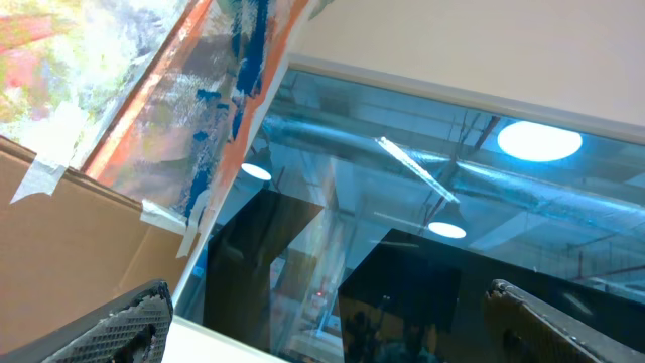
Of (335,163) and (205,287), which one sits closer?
(205,287)

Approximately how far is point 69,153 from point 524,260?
1068mm

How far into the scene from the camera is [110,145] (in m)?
0.588

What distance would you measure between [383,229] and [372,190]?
0.128 metres

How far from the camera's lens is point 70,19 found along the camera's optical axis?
0.474 meters

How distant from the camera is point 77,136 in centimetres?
52.5

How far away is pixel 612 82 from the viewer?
979 millimetres

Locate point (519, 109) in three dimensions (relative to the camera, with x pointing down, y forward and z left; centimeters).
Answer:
(-23.2, 103.6, -62.1)

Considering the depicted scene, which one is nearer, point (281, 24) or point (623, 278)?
point (623, 278)

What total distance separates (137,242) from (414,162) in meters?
0.793

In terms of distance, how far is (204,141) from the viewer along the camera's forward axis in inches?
33.71

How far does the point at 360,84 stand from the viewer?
117.5 cm

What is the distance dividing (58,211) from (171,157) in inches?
10.39

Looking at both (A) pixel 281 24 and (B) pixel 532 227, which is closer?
(B) pixel 532 227

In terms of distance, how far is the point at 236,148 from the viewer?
40.46 inches

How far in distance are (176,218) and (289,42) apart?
732mm

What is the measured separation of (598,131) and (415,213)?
62.0 cm

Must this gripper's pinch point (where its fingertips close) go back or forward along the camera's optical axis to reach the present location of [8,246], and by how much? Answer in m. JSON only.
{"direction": "forward", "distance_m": 0.370}

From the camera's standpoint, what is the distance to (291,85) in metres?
1.195

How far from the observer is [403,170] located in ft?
3.389

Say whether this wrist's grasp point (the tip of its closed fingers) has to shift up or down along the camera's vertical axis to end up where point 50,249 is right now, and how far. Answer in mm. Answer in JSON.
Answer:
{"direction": "down", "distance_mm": 76}

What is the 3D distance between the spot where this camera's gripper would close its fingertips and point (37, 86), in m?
0.565

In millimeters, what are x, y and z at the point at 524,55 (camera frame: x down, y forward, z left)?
(-404, 1039, -640)

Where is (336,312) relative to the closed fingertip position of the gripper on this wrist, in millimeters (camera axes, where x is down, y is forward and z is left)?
(319, 793, -31)

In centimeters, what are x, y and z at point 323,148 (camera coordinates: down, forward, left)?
(-11.0, 108.9, 0.6)
